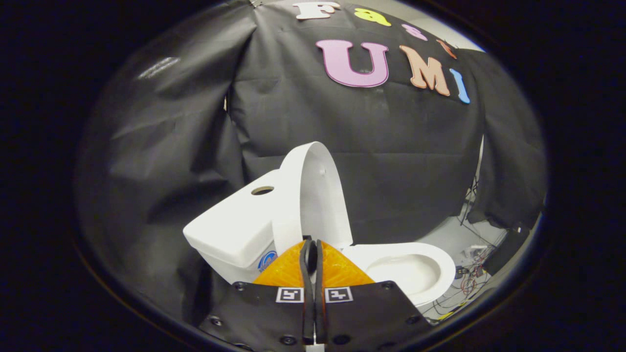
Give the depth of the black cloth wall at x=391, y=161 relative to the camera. Approximately 62.9 centimeters
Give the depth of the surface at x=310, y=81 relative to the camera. Approximately 49.9 centimeters
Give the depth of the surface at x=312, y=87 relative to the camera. Approximately 51.0 centimeters
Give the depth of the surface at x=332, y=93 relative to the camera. Approximately 52.2 centimeters
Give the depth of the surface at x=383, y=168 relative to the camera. Approximately 63.9 centimeters
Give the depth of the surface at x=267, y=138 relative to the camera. Approximately 57.1 centimeters
